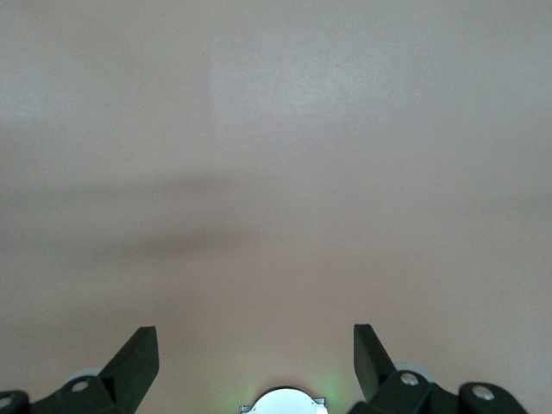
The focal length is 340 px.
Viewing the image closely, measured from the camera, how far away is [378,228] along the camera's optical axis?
2.092ft

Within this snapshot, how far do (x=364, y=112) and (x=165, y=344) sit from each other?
0.584 m

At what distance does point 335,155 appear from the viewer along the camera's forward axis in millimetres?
598

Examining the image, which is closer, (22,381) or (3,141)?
(3,141)

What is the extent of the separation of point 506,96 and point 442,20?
180mm

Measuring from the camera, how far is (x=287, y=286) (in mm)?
653

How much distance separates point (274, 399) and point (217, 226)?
0.386 m

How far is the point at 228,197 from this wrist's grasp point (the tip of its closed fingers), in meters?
0.452

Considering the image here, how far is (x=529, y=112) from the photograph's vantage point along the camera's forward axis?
0.603m

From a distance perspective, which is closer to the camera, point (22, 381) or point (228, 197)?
point (228, 197)

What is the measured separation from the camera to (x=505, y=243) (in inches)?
26.23

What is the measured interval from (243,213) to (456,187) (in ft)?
1.329

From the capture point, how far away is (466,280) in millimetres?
680

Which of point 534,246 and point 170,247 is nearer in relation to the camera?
point 170,247

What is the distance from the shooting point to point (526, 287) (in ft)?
2.282

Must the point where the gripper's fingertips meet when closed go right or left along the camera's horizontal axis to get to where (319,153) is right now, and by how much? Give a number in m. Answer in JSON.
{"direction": "right", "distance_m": 0.084}

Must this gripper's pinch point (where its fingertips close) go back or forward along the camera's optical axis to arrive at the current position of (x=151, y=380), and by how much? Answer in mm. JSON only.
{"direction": "back", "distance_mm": 23}

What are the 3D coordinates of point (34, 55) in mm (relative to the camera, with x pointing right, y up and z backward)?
(-384, 241, -522)

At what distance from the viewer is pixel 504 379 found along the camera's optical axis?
2.463ft

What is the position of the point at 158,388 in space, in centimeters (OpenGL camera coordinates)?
(-24.9, -37.4, -68.6)

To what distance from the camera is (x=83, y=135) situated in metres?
0.556

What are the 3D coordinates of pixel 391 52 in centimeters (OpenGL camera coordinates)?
(19.1, 26.5, -56.1)

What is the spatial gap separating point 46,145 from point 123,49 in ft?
0.680

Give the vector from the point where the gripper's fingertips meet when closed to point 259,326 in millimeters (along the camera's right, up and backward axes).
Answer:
(-27, -178, -506)

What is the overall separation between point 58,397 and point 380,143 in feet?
1.918
